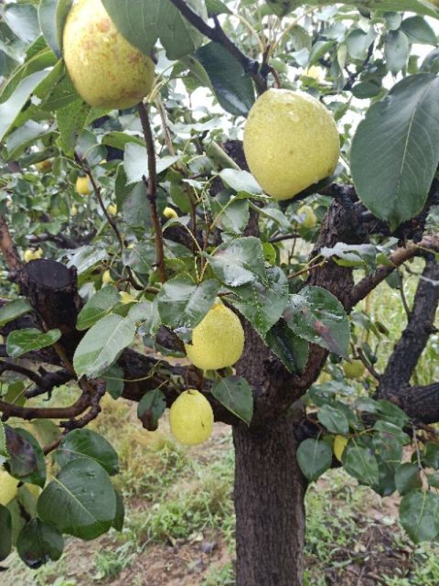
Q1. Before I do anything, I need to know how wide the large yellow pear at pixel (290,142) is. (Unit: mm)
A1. I'd say 86 mm.

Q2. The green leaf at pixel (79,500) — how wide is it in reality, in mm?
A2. 77 mm, roughly.

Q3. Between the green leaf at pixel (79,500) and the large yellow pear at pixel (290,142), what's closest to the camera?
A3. The large yellow pear is nearer.

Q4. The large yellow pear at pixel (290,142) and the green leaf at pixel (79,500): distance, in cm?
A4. 42.0 cm or so.

